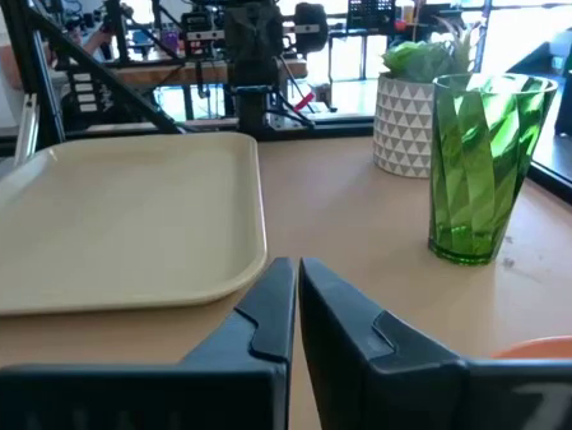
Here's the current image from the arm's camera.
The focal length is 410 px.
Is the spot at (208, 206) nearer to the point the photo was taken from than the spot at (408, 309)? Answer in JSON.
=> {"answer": false}
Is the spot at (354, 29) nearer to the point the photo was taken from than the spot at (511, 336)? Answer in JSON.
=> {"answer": false}
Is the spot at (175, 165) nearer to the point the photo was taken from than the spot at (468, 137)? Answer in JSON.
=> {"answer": false}
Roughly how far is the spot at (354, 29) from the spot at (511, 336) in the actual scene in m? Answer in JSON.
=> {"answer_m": 4.214}
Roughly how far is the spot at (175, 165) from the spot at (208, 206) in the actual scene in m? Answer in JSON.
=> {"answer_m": 0.167}
